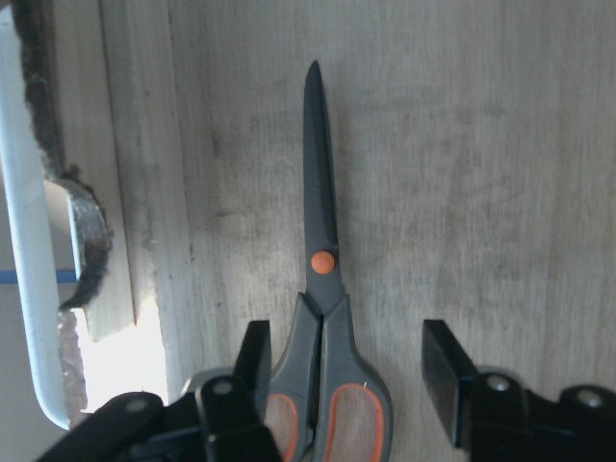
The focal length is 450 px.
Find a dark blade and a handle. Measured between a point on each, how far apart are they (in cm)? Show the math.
Dark blade: pixel (325, 289), depth ≈ 18.4 cm
Handle: pixel (356, 416), depth ≈ 19.2 cm
Offset in the image plane ≈ 5.8 cm
Depth offset = 19.2 - 18.4 = 0.8 cm
Total distance = sqrt(offset in the image plane^2 + depth offset^2) = sqrt(5.8^2 + 0.8^2) = 5.9 cm
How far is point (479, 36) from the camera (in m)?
0.181
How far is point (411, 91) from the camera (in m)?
0.183
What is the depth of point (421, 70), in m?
0.182
